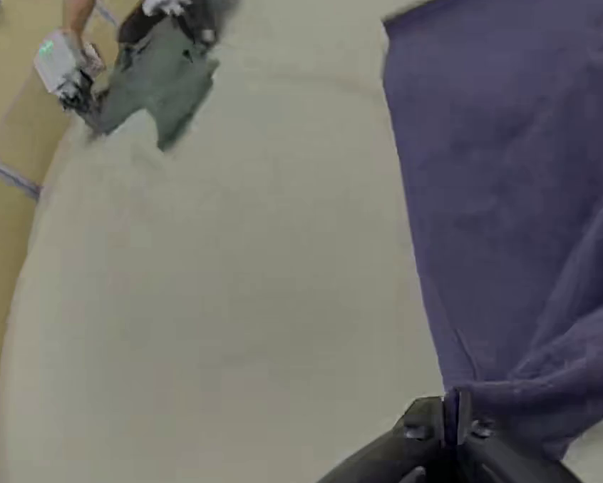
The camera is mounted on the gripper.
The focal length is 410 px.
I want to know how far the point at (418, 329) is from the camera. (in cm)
I'd say 20.5cm.
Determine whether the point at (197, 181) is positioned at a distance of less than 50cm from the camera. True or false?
true
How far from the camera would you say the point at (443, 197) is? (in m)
About 0.208m.
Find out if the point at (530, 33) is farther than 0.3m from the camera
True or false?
false
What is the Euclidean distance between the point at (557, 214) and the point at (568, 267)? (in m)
Straight line: 0.028m.
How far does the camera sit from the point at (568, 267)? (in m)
Approximately 0.145m.
